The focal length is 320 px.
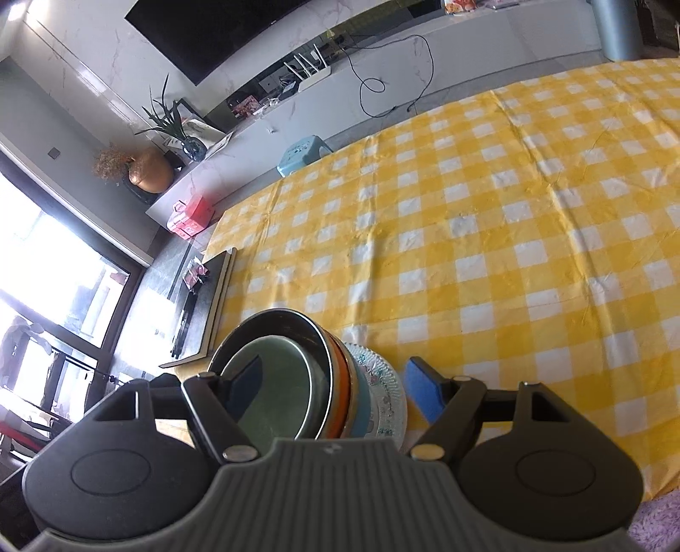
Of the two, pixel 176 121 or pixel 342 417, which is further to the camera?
pixel 176 121

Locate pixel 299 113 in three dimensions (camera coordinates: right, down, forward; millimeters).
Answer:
(-178, -870, 1434)

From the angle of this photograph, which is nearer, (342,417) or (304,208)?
(342,417)

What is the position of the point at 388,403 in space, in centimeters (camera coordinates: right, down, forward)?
(4.5, 9.8, 25.0)

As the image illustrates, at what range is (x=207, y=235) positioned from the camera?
1.808 metres

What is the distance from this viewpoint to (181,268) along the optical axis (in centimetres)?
180.6

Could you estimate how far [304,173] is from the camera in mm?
588

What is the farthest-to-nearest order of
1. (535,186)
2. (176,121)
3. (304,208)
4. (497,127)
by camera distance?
(176,121) → (304,208) → (497,127) → (535,186)

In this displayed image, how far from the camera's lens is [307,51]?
52.23 inches

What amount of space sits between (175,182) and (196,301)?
69.60 inches

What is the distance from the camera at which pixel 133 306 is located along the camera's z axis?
6.921ft

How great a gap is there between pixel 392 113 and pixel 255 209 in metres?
1.081

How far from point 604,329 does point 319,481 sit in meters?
0.257

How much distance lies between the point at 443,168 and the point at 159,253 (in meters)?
2.468

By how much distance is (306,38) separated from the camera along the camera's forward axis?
1.280 m

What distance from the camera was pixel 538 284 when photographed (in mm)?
240

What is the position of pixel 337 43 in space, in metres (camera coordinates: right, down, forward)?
(0.015, -1.241, 1.279)

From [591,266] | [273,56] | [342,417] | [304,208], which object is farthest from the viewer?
[273,56]

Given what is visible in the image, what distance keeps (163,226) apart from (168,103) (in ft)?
3.244

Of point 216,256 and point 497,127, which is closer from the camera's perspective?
point 497,127

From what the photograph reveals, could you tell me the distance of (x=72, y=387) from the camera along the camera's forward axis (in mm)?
1587

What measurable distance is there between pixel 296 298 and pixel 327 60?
149.4cm

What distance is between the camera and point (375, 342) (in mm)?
309
